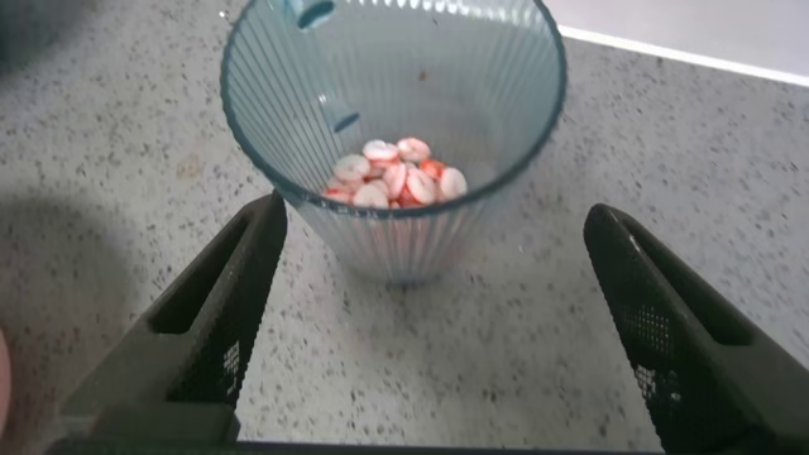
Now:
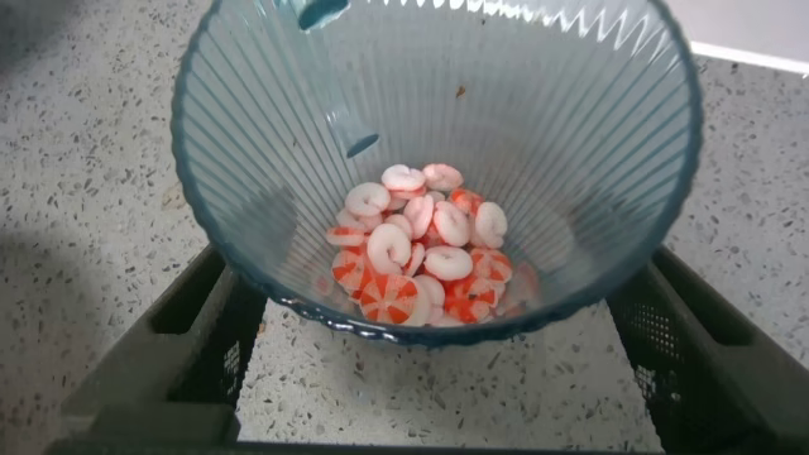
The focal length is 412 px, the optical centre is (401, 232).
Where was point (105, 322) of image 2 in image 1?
[131, 271]
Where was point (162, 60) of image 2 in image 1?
[173, 50]
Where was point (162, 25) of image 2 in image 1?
[172, 20]
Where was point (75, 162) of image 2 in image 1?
[98, 138]
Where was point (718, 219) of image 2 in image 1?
[641, 184]
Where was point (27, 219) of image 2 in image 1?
[59, 185]
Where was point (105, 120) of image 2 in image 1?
[124, 102]
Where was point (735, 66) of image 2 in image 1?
[660, 60]
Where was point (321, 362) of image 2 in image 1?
[315, 299]
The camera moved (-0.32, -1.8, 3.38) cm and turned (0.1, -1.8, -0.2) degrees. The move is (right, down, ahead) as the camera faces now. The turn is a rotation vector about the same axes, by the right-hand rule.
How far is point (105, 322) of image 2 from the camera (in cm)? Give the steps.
Same point in image 1: (131, 271)
Lens distortion: small
Corrected for the turn = (131, 271) rotated by (-0.1, 1.8, 0.2) degrees = (149, 270)
Parallax in y = 270 - 322 = -52 px
Pixels from centre = 270 - 232 = 38 px
Depth = (focal length * move down - pixels from centre * move ahead) / parallax = (412 * (-1.8) - 38 * 3.38) / (-52) = (-741.6 - 128.44) / (-52) = -870.04 / (-52) = 16.7 cm
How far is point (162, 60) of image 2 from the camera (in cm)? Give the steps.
Same point in image 1: (173, 50)
Lens distortion: small
Corrected for the turn = (173, 50) rotated by (-0.1, 1.8, 0.2) degrees = (190, 53)
Parallax in x = 190 - 162 = 28 px
Pixels from centre = 190 - 401 = -211 px
Depth = (focal length * move right - pixels from centre * move ahead) / parallax = (412 * (-0.32) - (-211) * 3.38) / 28 = (-131.84 - (-713.18)) / 28 = 581.34 / 28 = 20.8 cm
